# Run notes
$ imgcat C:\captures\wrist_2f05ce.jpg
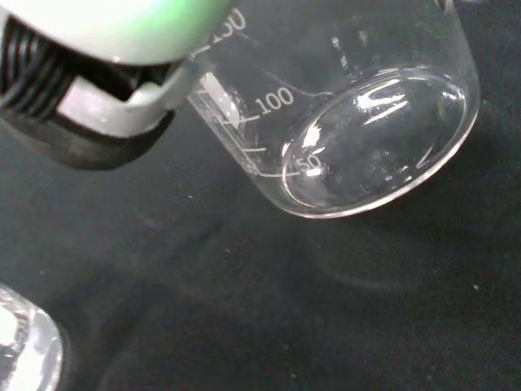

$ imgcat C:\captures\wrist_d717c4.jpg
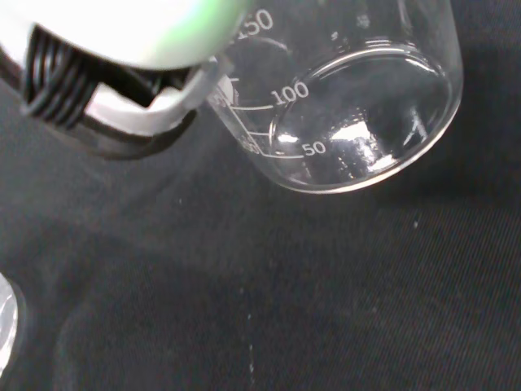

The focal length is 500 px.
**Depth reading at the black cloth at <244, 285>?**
It's about 0.136 meters away.

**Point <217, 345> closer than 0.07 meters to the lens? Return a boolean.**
false

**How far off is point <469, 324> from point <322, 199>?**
About 0.052 meters.

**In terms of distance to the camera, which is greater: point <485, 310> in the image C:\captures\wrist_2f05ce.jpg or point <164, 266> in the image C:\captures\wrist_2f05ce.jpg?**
Point <164, 266> in the image C:\captures\wrist_2f05ce.jpg is further.

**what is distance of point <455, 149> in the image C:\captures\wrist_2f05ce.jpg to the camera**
0.145 meters.

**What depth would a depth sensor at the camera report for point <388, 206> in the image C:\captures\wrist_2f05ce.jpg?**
0.146 meters.

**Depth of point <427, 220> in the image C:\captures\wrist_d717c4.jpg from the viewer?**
Maybe 0.125 meters.

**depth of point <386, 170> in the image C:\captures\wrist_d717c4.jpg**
Depth: 0.138 meters.

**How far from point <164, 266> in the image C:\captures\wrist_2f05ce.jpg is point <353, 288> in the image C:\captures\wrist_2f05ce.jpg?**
About 0.072 meters.

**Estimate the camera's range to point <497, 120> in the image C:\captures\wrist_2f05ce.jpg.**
Its depth is about 0.149 meters.

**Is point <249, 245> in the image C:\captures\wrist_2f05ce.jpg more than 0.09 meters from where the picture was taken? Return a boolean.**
true

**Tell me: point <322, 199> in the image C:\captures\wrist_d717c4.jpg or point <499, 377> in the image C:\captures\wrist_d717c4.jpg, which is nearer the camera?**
Going with point <499, 377> in the image C:\captures\wrist_d717c4.jpg.

